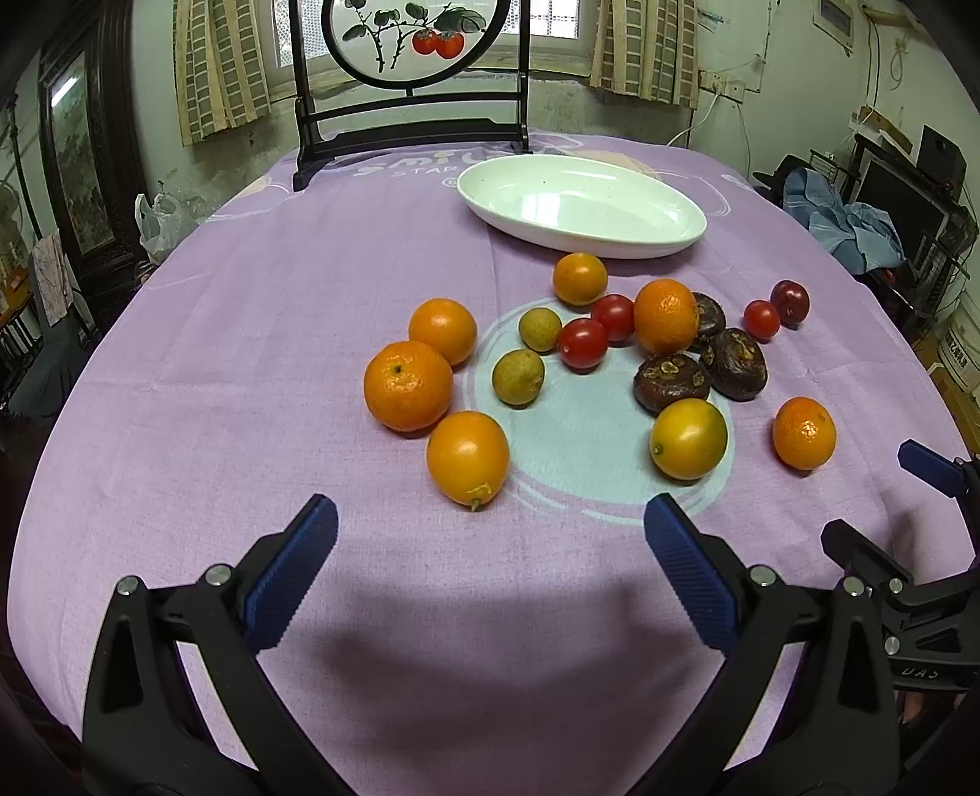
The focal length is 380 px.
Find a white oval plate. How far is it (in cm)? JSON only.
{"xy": [563, 202], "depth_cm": 37.1}
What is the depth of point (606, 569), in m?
0.138
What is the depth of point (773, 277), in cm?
29.6
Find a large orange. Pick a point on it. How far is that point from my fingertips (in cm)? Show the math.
Where the fingertips would meet: at (489, 487), depth ≈ 13.1 cm
Large orange: at (410, 379), depth ≈ 16.7 cm
Forward = object depth - fingertip depth = 16.7 - 13.1 = 3.6 cm
Right of the fingertips ≈ -3.6 cm
Down from the fingertips ≈ -3.9 cm
Total distance = sqrt(forward^2 + right^2 + down^2) = sqrt(3.6^2 + (-3.6)^2 + (-3.9)^2) = 6.4 cm
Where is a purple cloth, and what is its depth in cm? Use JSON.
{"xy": [519, 645], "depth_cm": 11.9}
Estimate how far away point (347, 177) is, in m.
0.444
